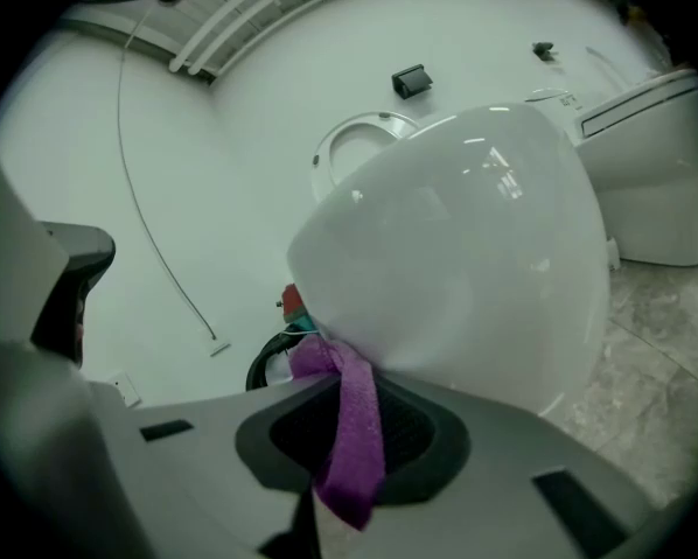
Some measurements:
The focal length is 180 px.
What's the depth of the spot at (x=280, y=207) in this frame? Its depth is about 970 mm.
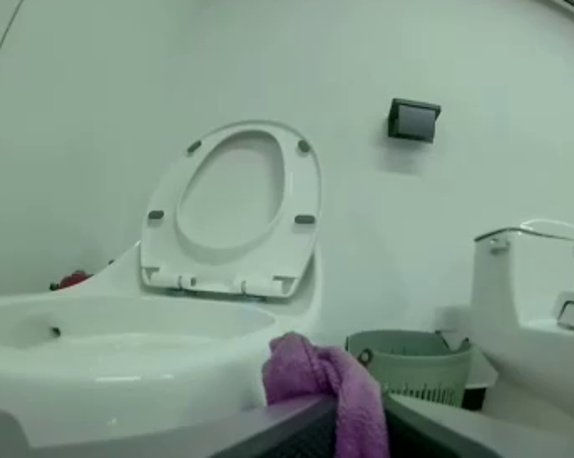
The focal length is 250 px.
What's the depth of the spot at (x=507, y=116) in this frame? Its depth is about 805 mm.
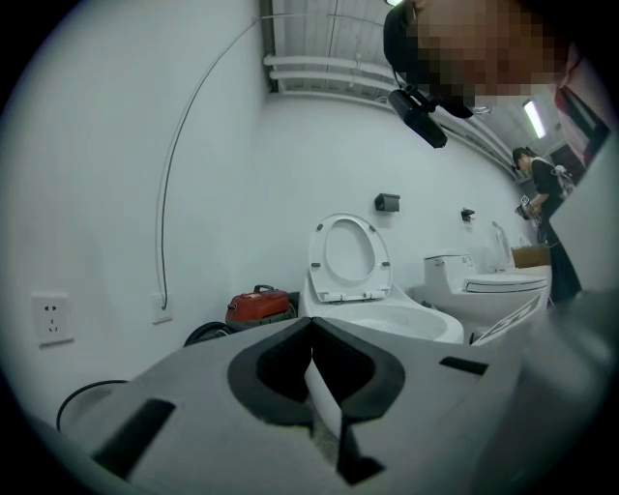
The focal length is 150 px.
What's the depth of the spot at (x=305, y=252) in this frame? Its depth is about 990 mm.
